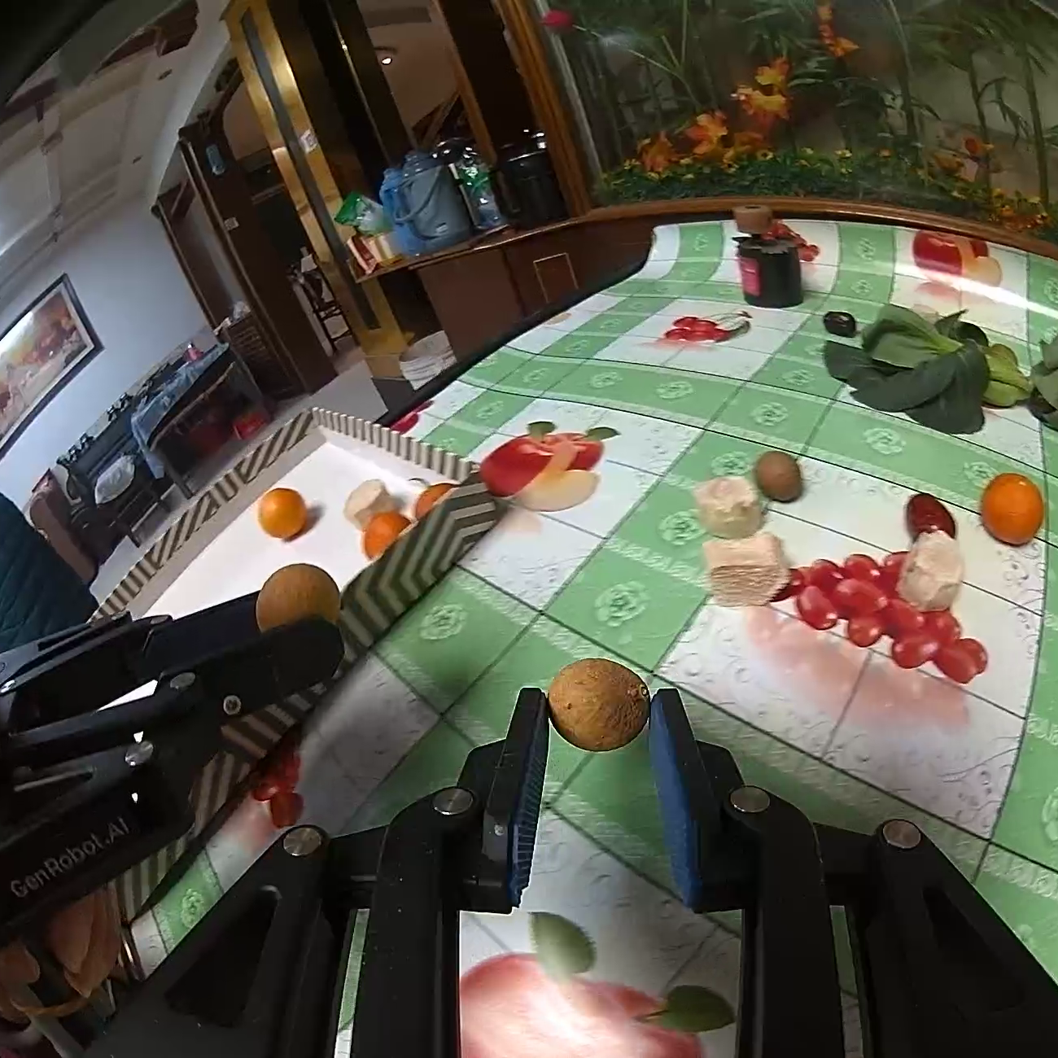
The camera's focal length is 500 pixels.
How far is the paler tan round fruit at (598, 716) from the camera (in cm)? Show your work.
Actual span: about 2.3 cm
Edges: (598, 658), (598, 750)
Span in the image = 750 - 658 = 92 px
Depth = focal length * actual span / span in the image = 500 * 2.3 / 92 = 12.5 cm
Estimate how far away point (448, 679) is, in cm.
20.3
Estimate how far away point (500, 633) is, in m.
0.21
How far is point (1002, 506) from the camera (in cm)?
16.0
